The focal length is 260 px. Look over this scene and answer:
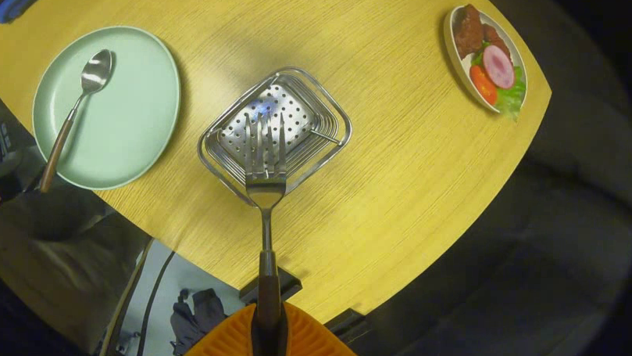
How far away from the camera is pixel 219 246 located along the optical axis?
0.919 ft

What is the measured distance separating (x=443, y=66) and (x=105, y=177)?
1.429ft

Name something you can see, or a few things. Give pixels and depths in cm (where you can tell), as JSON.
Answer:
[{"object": "wire cutlery holder", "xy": [312, 102]}, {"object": "wooden table", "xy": [312, 243], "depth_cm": 30.2}]

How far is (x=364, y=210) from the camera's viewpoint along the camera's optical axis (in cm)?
30.3

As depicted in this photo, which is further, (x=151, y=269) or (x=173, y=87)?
(x=151, y=269)

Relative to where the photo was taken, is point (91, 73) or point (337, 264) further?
point (337, 264)

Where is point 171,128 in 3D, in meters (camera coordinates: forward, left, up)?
(0.214, 0.135, 0.058)

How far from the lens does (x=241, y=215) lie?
275mm

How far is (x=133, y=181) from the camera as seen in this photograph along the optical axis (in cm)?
23.6

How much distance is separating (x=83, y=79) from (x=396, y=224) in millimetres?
435

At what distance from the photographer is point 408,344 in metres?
0.471

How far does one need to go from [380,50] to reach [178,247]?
1.182 ft

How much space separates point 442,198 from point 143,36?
16.55 inches

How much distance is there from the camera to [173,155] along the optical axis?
0.240 m

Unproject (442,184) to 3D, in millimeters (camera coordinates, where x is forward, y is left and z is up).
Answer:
(318, -172, -5)

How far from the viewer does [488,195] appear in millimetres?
349

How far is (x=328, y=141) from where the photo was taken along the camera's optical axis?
0.856 feet

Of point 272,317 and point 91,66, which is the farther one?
point 91,66
